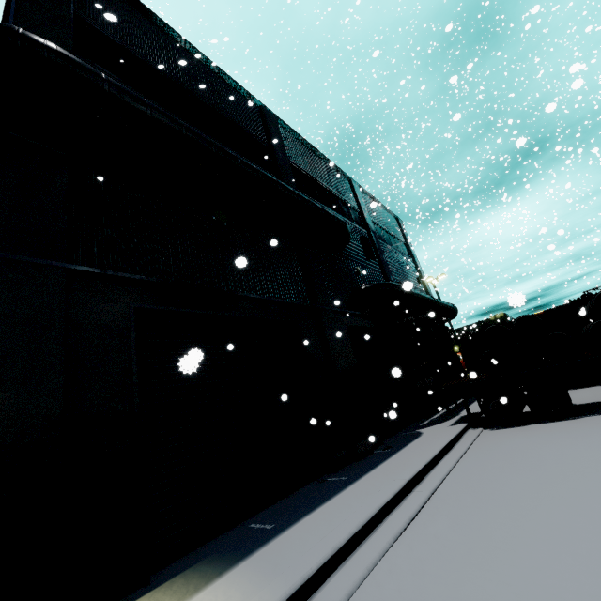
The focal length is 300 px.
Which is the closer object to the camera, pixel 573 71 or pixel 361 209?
pixel 573 71

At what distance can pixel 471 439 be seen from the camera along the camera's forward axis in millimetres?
8789

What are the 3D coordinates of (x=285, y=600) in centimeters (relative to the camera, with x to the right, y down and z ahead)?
(-16, 319, 320)

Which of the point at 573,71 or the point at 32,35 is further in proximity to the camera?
the point at 32,35

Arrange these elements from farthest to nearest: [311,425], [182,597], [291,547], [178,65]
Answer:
[178,65]
[311,425]
[291,547]
[182,597]

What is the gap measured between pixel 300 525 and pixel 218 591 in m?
1.75

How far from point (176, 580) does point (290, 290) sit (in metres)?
7.29

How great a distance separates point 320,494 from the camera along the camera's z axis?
655 cm

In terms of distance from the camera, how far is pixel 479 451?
25.3 ft

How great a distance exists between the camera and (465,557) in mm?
3572

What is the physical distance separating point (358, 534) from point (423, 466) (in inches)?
118

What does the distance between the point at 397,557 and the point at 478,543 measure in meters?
1.03

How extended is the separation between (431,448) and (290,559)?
5418 millimetres

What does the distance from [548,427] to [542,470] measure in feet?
12.0

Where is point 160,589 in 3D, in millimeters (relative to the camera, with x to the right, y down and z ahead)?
(-1929, 3968, 4129)

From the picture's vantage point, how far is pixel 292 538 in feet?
15.3

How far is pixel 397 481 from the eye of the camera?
600 cm

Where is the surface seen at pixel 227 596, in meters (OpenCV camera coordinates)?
(-0.85, 3.46, 3.51)

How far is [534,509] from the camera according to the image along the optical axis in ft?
13.9

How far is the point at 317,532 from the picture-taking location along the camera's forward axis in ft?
15.1

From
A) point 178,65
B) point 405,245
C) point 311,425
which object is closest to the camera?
point 311,425

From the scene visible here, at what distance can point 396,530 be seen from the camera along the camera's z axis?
4.48m

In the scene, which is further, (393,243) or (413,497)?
(393,243)
